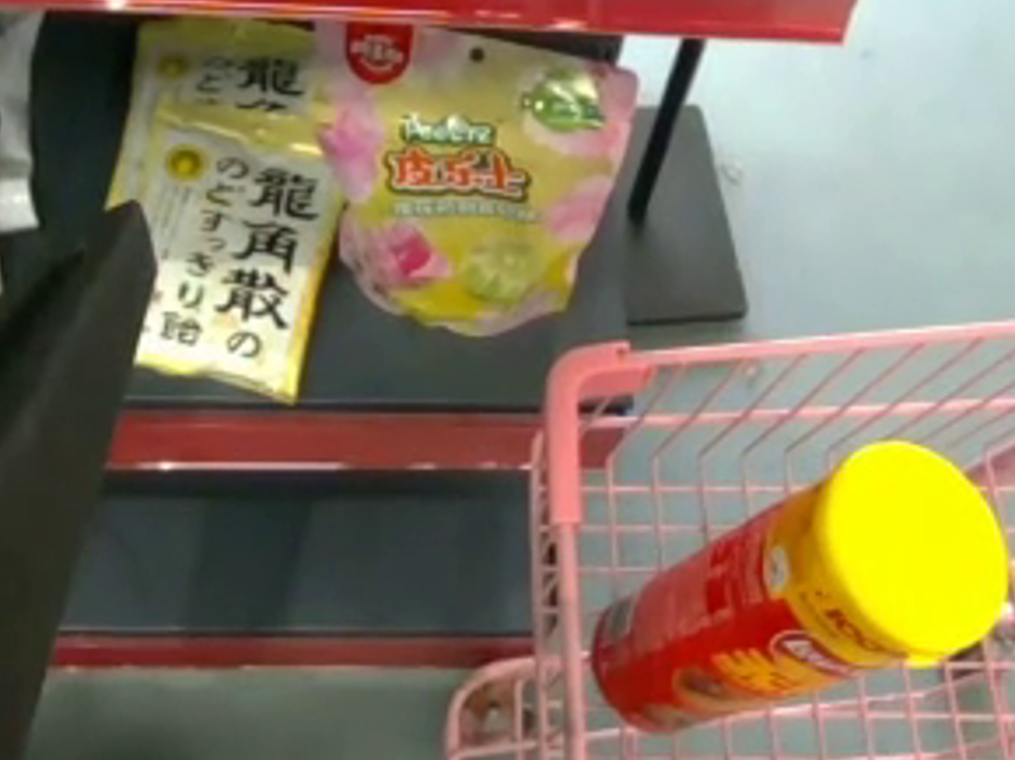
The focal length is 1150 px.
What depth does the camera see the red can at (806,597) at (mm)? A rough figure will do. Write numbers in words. three hundred seventy-six millimetres
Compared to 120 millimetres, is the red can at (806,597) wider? no
